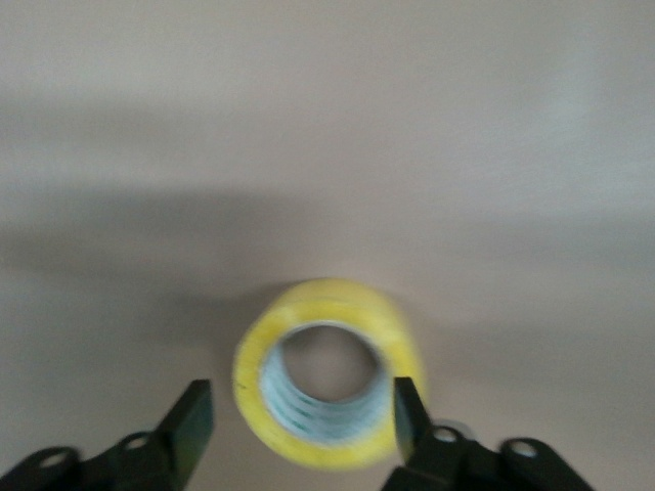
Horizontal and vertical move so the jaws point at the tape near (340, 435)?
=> 0.018m right, 0.068m down
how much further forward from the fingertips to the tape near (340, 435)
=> 0.076m
